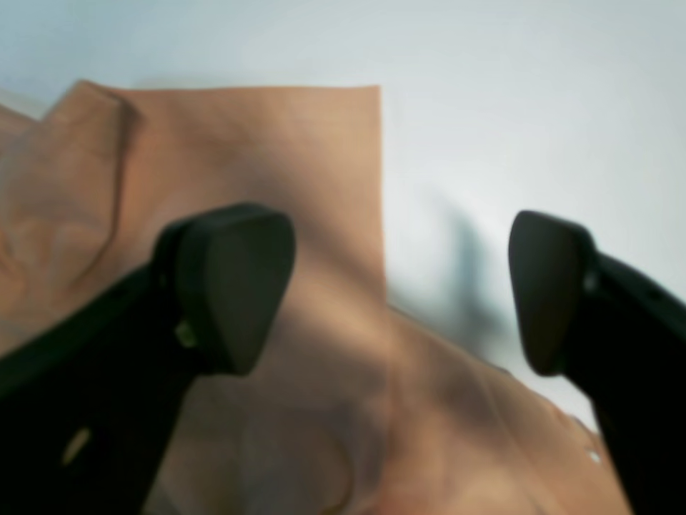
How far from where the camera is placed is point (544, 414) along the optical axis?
0.458 ft

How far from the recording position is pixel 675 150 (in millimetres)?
137

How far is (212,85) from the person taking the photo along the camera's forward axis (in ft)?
0.523

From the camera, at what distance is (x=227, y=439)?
13.3 centimetres

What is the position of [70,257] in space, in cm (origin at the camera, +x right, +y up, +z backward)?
(-9.7, 0.0, -15.2)

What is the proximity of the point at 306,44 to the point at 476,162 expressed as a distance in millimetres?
80

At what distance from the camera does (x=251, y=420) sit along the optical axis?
0.131m

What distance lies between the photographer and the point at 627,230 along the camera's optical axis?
5.58 inches

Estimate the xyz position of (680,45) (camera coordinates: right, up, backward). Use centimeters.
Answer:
(12.9, 8.1, -13.4)

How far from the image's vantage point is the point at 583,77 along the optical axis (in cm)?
14.0

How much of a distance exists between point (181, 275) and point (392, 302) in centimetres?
9.7

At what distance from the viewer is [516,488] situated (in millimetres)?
140

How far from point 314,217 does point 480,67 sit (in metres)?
0.086

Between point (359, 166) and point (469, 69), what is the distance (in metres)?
0.056

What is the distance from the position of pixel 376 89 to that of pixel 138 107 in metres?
0.092

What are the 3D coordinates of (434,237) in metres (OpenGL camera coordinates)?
(0.036, 0.008, -0.152)

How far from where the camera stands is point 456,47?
146 millimetres

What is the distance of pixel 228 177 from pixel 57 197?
0.064 m
